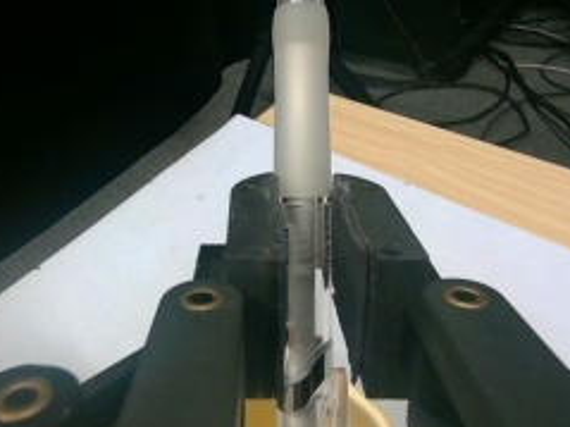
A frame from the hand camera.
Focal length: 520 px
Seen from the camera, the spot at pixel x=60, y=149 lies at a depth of 1.31 meters.
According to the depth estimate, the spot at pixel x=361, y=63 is 1.68 meters from the camera.
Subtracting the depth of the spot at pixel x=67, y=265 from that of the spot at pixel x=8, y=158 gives 0.79 meters.
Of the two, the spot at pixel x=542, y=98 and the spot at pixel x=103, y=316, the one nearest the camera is the spot at pixel x=103, y=316.
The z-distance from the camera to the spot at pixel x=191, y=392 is 0.06 meters.
